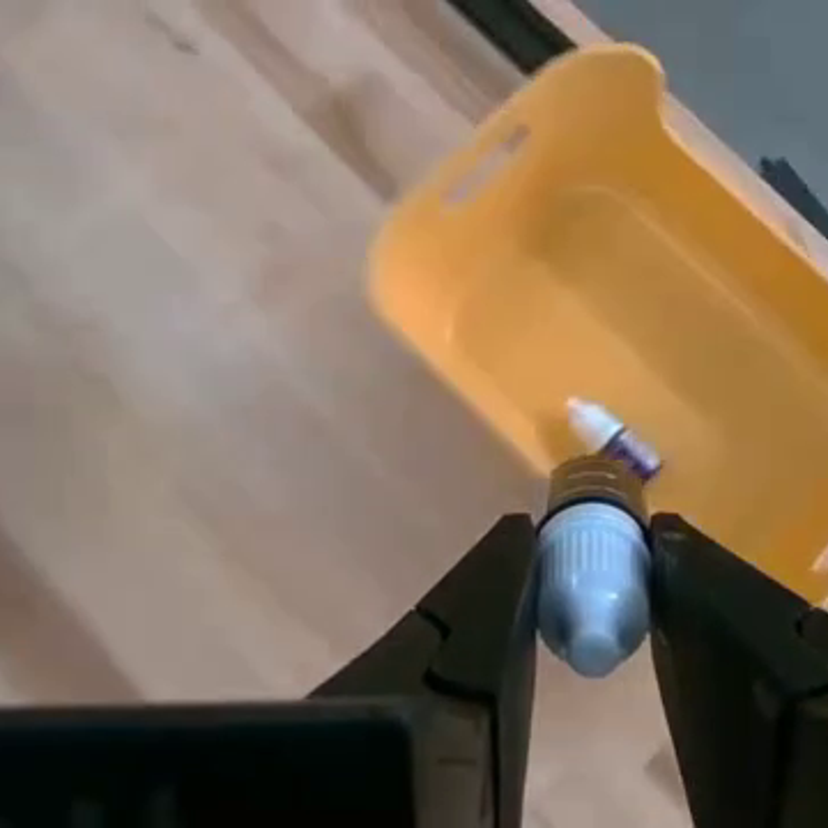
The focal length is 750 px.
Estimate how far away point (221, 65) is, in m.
0.37
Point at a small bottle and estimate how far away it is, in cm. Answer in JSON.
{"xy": [601, 433], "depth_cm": 32.5}
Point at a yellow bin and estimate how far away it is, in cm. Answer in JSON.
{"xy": [583, 277], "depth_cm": 34.3}
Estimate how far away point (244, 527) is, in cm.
33.0
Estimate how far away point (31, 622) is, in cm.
32.3
